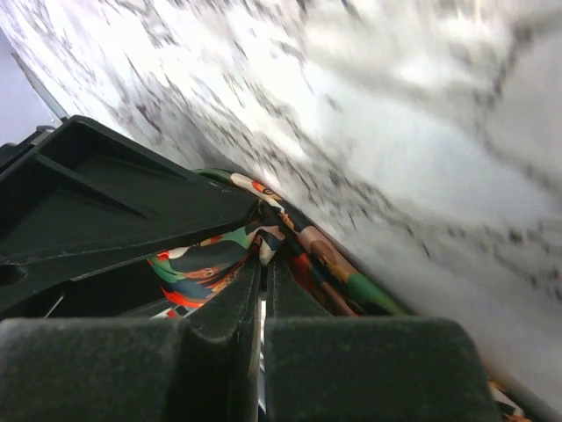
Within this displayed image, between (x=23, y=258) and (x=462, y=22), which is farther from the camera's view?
(x=23, y=258)

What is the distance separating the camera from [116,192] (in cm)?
12.9

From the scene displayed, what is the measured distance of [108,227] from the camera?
0.395 ft

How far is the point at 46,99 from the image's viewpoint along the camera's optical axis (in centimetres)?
63.5

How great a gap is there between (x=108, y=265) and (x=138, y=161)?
43 mm

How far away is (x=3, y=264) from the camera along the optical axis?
0.104 m

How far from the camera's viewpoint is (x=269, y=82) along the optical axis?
0.302 ft

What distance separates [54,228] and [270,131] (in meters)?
0.084

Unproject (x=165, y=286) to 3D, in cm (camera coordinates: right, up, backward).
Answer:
(-4.8, -3.0, -14.0)

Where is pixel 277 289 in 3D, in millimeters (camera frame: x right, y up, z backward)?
(-2, -22, -98)

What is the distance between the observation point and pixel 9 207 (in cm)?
12.1

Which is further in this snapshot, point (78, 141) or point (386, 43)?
point (78, 141)

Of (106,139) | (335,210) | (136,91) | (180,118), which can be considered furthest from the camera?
(136,91)

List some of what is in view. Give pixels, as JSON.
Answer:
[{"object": "tie", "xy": [338, 268]}]

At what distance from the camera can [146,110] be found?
7.53 inches

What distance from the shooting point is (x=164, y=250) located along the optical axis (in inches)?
4.81

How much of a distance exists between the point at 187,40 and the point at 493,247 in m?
0.107

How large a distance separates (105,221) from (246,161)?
55mm
